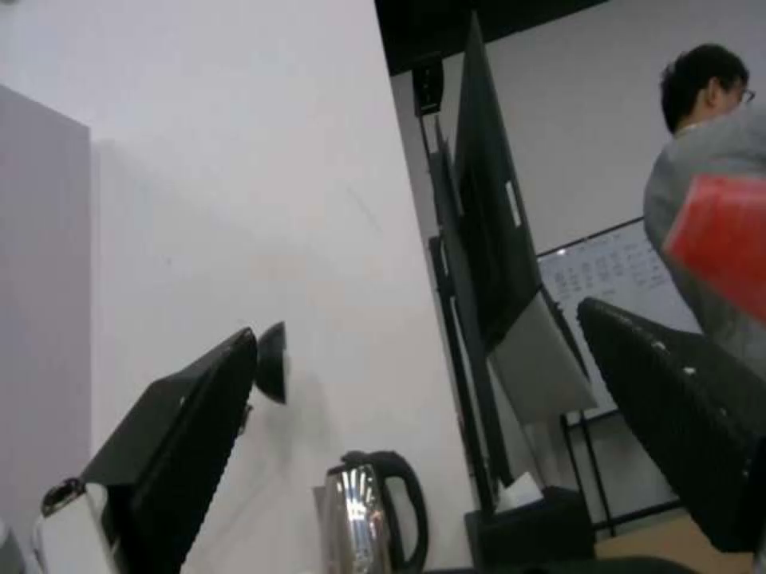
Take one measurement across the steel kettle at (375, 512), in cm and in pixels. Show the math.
Physical size ≈ 20.0 cm
Edges: (321, 512), (425, 512)
Size in the image = 425 − 321 = 104 px
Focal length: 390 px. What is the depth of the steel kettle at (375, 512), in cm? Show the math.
Depth = focal length × physical size ÷ size in the image = 390 × 20.0 ÷ 104 = 75.0 cm
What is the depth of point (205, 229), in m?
1.017
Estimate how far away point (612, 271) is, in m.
2.731
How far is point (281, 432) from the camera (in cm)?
88.2
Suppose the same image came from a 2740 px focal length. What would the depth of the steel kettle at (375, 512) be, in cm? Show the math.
Depth = focal length × physical size ÷ size in the image = 2740 × 20.0 ÷ 104 = 526.9 cm
